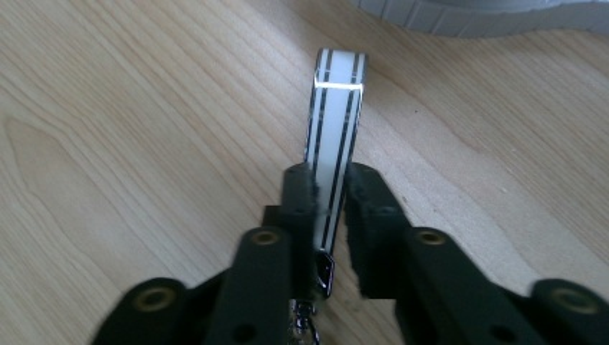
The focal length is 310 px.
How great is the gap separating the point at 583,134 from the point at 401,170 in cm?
7.0

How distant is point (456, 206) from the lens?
0.12 meters

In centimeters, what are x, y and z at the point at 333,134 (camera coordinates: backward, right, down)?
(-9.1, 0.9, -1.1)

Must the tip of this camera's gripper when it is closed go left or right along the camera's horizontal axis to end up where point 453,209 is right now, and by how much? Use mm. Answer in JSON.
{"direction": "right", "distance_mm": 48}

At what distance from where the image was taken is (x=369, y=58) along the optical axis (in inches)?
4.94

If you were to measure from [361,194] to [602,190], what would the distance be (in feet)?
0.33

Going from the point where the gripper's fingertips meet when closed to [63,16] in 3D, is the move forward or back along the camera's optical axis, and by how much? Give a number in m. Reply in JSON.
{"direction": "forward", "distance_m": 0.023}

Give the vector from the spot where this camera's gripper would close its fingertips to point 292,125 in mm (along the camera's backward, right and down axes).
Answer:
(-12, -13, -27)

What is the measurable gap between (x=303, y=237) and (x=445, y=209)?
0.227 feet

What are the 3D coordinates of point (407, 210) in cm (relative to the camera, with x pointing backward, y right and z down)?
(-11.9, 4.0, 1.4)

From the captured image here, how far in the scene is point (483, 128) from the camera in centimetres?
12.0

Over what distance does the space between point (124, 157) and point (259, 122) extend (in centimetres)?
5.7

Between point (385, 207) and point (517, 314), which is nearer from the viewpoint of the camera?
point (517, 314)

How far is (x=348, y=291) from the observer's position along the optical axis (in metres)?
0.12

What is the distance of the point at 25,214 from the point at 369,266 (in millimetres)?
140

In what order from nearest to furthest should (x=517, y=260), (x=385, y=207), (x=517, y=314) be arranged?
(x=517, y=314)
(x=385, y=207)
(x=517, y=260)

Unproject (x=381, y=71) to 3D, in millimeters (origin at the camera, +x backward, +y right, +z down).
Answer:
(-125, 31, -41)

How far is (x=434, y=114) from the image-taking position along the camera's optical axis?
0.12 meters

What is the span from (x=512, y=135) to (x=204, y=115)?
121mm

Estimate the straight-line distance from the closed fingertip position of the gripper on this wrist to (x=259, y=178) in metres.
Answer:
0.03

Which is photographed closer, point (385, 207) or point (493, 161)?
point (385, 207)

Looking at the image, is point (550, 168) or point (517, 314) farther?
point (550, 168)

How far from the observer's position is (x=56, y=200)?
12.7 cm

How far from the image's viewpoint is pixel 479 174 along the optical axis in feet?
0.39

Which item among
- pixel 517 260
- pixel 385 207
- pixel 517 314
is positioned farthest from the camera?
pixel 517 260

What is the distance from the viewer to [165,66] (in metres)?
0.13

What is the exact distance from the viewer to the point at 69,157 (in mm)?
128
